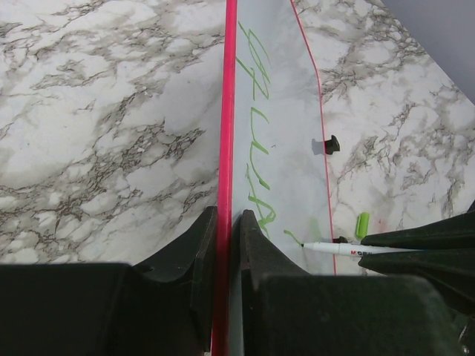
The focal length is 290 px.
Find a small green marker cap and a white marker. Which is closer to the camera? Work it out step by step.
Small green marker cap: pixel (364, 219), depth ≈ 43.5 cm
White marker: pixel (337, 248), depth ≈ 23.0 cm
Compare the depths: 23.0 < 43.5
Closer: white marker
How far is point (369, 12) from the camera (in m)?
0.619
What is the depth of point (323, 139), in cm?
44.2
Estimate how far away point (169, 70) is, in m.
0.420
